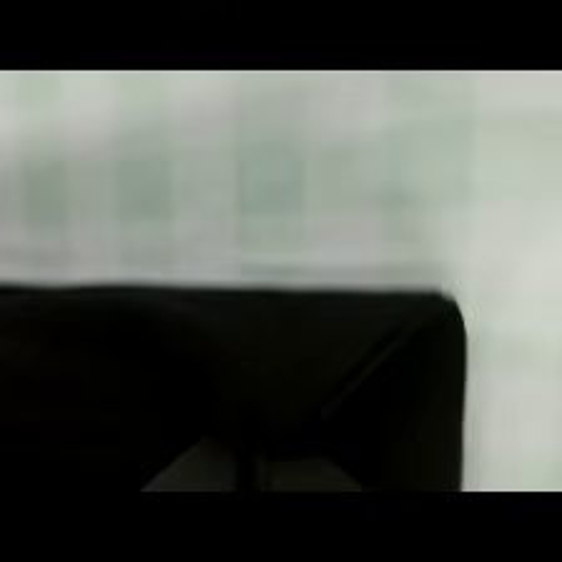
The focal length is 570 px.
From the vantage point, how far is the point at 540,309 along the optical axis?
0.814 ft

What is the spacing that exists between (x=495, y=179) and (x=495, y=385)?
0.092m

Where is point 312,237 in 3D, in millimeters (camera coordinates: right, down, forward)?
(33, -37, 280)

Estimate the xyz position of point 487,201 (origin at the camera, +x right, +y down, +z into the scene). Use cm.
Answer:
(10.5, -4.7, 24.7)

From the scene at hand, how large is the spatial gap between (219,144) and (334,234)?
7.5 cm

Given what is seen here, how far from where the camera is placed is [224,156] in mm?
290

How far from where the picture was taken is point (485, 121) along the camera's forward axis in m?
0.242

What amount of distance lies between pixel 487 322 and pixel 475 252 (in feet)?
0.106

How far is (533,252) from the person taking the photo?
244 millimetres

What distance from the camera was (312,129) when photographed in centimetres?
27.0

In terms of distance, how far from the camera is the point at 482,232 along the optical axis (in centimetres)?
25.1

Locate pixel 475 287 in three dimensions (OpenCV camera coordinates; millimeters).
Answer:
(103, -11, 257)

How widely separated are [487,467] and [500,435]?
0.018m

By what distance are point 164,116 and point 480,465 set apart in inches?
9.21

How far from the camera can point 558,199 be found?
23.7cm

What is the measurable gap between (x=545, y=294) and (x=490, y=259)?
0.027 m

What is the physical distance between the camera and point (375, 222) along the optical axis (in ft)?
0.877

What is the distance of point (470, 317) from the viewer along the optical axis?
0.856 feet
